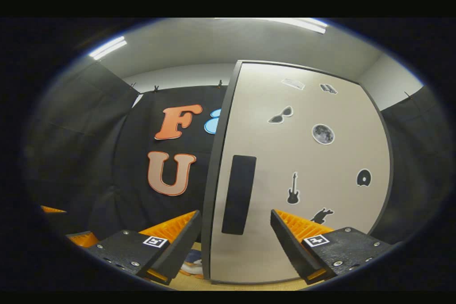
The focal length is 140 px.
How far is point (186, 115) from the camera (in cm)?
83.4
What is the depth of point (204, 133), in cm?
82.4
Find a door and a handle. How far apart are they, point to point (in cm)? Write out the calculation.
Door: at (306, 172), depth ≈ 20.4 cm
Handle: at (239, 194), depth ≈ 18.4 cm
Offset in the image plane ≈ 11.1 cm
Depth offset = 20.4 - 18.4 = 2.0 cm
Distance = sqrt(offset in the image plane^2 + depth offset^2) = sqrt(11.1^2 + 2.0^2) = 11.3 cm
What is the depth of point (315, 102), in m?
0.242
